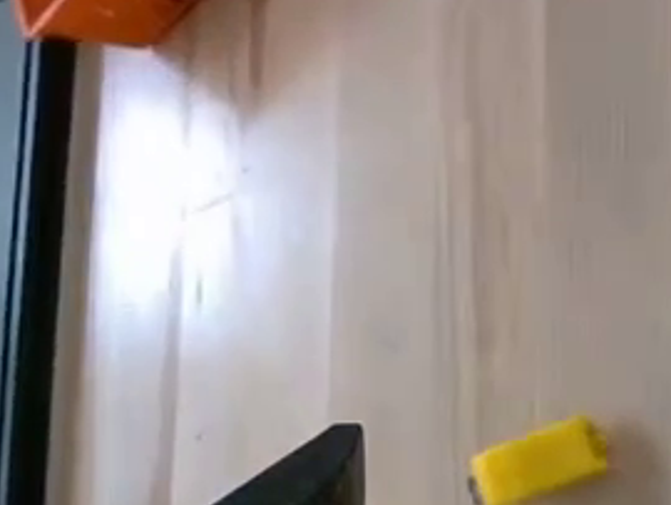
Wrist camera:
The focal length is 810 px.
The small yellow stapler located at (538, 461) has a width of 19 millimeters.
The estimated depth of the small yellow stapler located at (538, 461) from the camera is 235 millimeters.
At full length, the small yellow stapler located at (538, 461) measures close to 42 millimeters.
